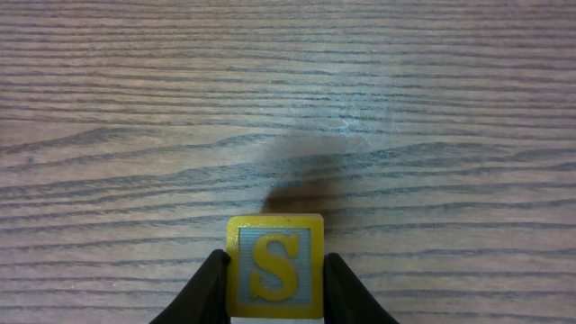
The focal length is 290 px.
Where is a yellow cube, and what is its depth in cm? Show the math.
Position in the image: (274, 241)
Edge pixels: (228, 266), (322, 266)
Size in pixels = 322 - 228 = 94 px
Real size ~ 2.8 cm
Distance from the camera = focal length * real size / size in pixels = 290 * 2.8 / 94 = 8.6 cm
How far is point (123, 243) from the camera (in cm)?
14.3
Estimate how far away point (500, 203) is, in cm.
12.8
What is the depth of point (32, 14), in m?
0.150
